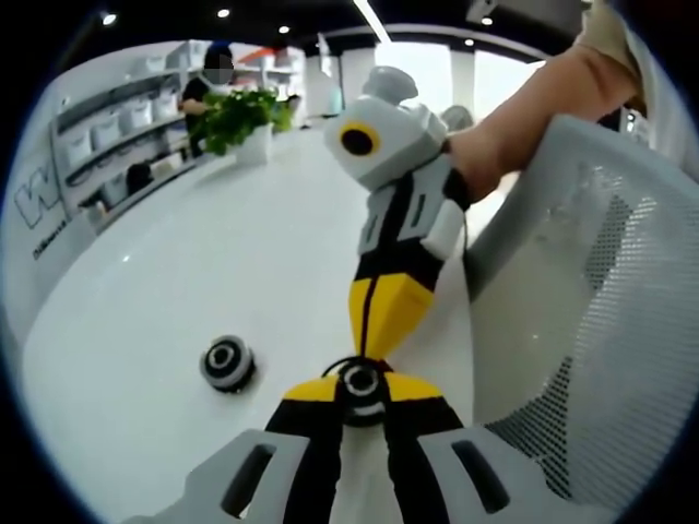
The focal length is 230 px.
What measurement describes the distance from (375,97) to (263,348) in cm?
19.5

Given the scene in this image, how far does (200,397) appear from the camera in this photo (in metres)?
0.124

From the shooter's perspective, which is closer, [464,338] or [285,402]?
[285,402]

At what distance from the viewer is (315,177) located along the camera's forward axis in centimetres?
47.4

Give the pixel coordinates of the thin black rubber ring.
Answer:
(341, 361)

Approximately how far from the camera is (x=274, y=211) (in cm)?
35.0

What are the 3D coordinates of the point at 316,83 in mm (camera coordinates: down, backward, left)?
(-3899, -3699, 873)

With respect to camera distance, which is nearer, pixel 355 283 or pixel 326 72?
pixel 355 283

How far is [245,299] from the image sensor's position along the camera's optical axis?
20.2 centimetres

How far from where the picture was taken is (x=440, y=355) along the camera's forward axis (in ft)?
0.494

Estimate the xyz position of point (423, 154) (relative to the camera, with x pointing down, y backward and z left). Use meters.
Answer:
(-0.076, -0.137, -0.043)

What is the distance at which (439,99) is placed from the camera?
3.736 m

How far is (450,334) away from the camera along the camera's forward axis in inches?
6.42

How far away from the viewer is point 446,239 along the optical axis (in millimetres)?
118

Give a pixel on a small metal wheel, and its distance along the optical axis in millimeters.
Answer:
(360, 384), 118 millimeters

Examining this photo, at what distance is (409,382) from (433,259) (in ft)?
0.215

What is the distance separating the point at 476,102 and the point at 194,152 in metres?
5.136

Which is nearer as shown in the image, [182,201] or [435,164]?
[435,164]

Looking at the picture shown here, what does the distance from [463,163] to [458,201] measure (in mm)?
59
